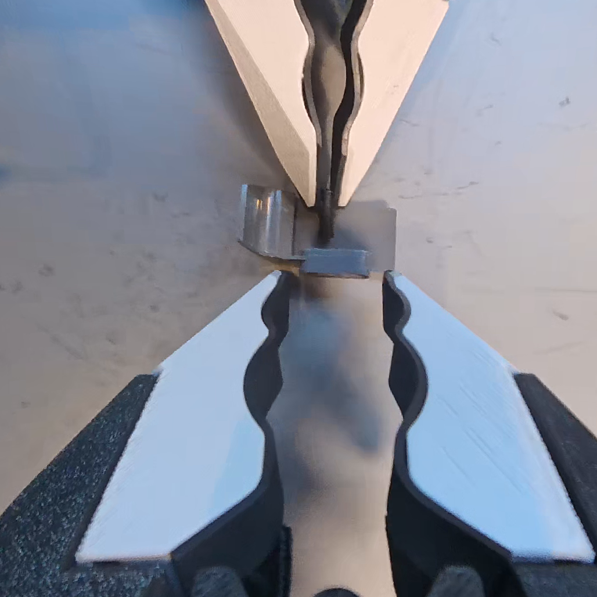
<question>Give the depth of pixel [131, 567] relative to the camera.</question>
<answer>Somewhere near 6.2 centimetres.</answer>
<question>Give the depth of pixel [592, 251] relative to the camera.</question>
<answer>Somewhere near 17.2 centimetres.</answer>
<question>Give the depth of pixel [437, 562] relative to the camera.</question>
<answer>Somewhere near 6.8 centimetres.</answer>
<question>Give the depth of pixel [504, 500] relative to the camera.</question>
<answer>Somewhere near 6.5 centimetres.</answer>
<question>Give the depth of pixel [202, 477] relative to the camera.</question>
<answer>Somewhere near 7.3 centimetres.</answer>
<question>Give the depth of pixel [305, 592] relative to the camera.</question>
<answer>Somewhere near 14.4 centimetres.</answer>
